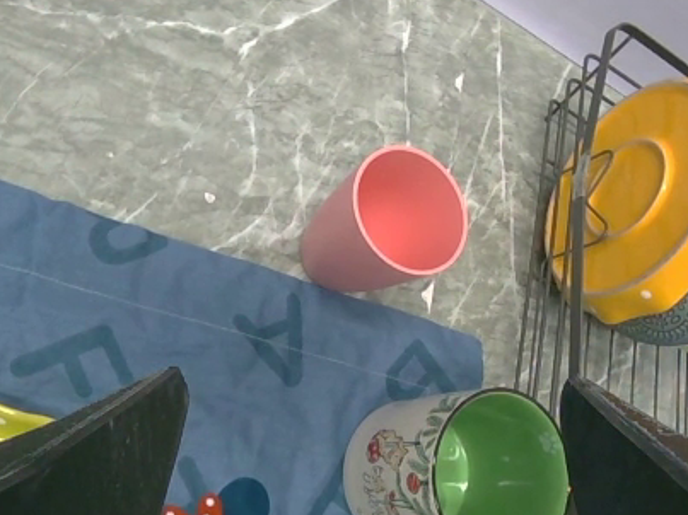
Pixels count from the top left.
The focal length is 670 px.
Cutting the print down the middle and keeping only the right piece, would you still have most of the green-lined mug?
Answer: yes
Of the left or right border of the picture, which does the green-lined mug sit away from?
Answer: left
